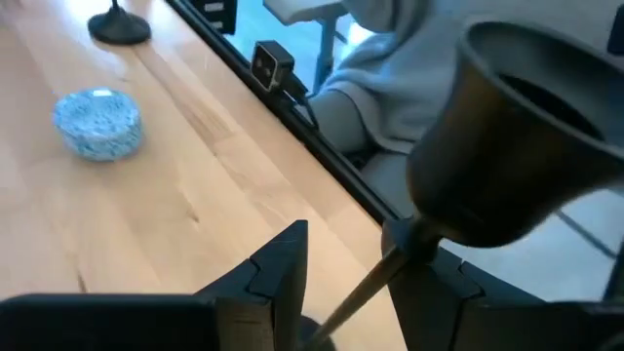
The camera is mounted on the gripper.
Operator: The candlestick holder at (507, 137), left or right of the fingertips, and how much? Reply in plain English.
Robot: From here, 0.021 metres right.
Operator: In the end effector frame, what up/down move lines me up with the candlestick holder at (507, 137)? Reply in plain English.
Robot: About 0.044 metres up.
